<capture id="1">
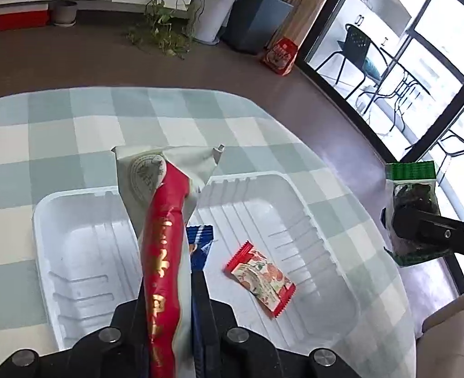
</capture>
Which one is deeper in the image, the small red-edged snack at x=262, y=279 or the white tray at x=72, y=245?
the small red-edged snack
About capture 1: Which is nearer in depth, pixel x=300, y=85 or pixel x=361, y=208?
pixel x=361, y=208
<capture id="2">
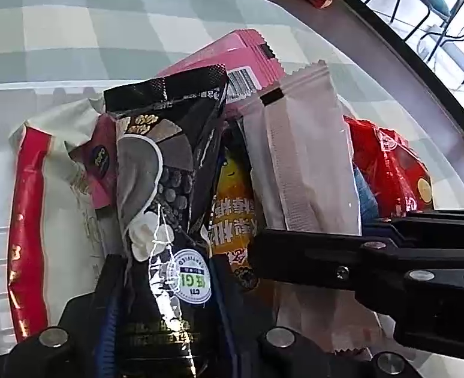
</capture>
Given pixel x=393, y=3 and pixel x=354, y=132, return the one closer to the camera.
pixel x=354, y=132
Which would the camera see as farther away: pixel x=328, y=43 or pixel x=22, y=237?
pixel x=328, y=43
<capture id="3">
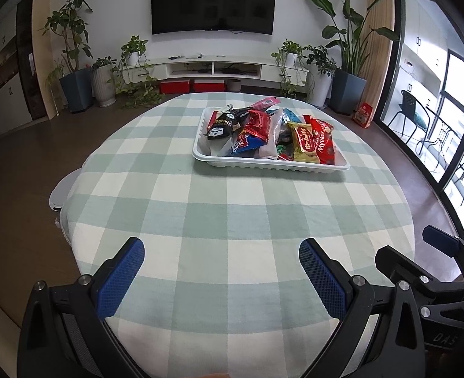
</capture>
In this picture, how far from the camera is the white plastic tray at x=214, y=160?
about 29.5 centimeters
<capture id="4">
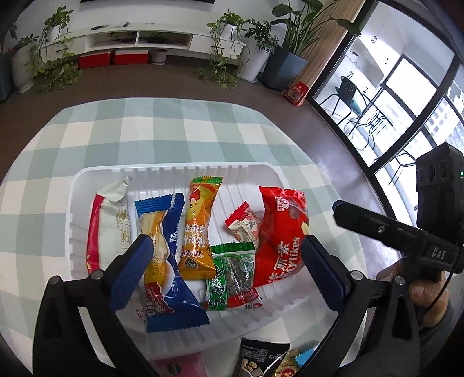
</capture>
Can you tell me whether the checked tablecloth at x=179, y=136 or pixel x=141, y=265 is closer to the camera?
pixel x=141, y=265
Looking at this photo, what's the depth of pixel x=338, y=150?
about 185.2 centimeters
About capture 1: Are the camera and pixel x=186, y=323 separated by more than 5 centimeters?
yep
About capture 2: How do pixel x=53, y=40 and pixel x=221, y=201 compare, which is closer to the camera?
pixel x=221, y=201
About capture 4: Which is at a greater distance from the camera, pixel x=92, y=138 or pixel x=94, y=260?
pixel x=92, y=138
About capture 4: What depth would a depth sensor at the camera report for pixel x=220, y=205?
about 24.5 centimeters
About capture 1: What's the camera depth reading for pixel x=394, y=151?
about 233.8 centimeters
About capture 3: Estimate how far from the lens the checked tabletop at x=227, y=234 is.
about 23.7 centimeters
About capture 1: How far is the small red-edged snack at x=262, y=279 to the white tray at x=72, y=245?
about 18.8 centimeters
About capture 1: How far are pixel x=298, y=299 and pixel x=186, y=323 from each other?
about 24.2 centimeters
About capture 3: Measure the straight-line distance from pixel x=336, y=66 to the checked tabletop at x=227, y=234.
about 262.5 centimeters
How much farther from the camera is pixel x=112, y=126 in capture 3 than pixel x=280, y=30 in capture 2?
106.4 centimeters
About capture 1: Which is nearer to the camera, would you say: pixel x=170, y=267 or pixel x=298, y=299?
pixel x=170, y=267
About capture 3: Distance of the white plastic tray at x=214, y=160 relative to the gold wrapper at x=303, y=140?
about 16.9 centimeters
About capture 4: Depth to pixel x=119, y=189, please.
about 16.2 centimeters
